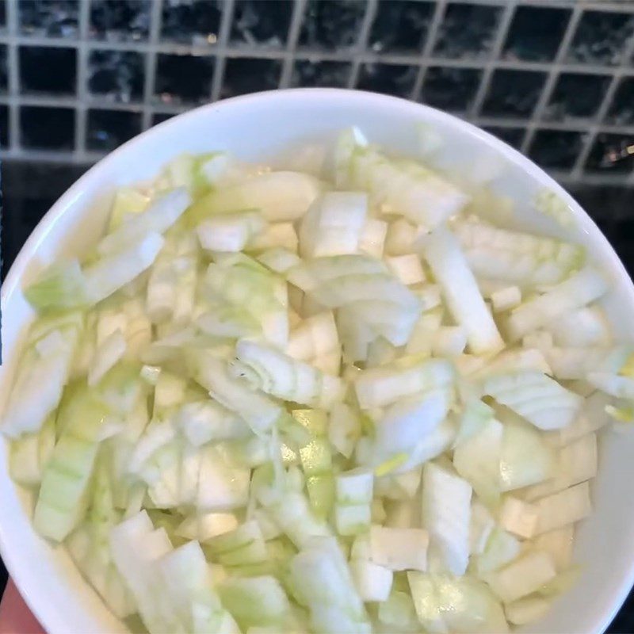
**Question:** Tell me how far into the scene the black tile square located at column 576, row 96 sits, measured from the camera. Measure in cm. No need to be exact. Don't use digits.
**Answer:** fifty-one centimetres

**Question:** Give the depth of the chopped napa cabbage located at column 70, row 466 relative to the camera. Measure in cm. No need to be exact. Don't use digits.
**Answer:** forty-three centimetres

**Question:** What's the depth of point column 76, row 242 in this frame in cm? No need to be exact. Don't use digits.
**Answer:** forty-five centimetres

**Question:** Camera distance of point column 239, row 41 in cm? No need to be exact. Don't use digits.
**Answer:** forty-eight centimetres

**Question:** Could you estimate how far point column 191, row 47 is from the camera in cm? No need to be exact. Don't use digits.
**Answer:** forty-eight centimetres

